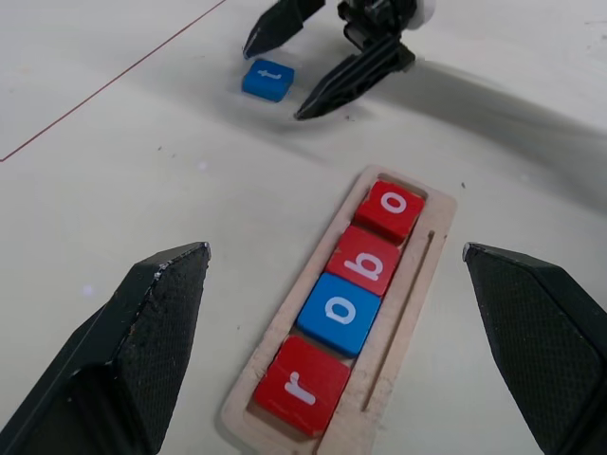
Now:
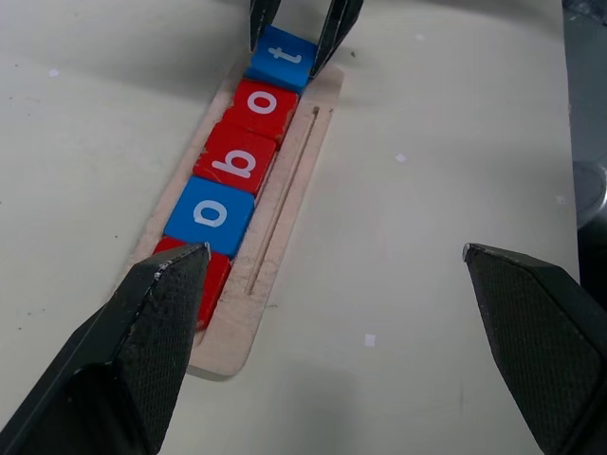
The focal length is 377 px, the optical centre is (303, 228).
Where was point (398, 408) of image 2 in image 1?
out of view
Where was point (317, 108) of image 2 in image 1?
[432, 232]
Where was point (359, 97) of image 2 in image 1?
[470, 227]
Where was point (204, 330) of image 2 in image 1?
[317, 440]
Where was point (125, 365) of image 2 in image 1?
on the gripper
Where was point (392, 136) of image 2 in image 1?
hidden
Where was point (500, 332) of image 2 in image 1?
on the gripper
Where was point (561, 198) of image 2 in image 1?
out of view
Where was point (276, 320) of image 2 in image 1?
[388, 444]
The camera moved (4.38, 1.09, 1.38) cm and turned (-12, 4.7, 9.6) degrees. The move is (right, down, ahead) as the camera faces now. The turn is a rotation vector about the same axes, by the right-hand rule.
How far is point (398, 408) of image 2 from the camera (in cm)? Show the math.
Same point in image 1: out of view, so can't triangulate
Depth: about 14.3 cm
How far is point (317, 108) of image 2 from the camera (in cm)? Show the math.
Same point in image 1: (432, 232)
Lens distortion: small
With the camera's turn undone = (432, 232) rotated by (12, -4.7, -9.6) degrees = (393, 134)
Shift in x = 393 - 317 = 76 px
Pixels from centre = 393 - 303 = 90 px
Depth = (focal length * move right - pixels from centre * move ahead) / shift = (377 * 4.38 - 90 * 1.38) / 76 = (1651.26 - 124.2) / 76 = 1527.06 / 76 = 20.1 cm
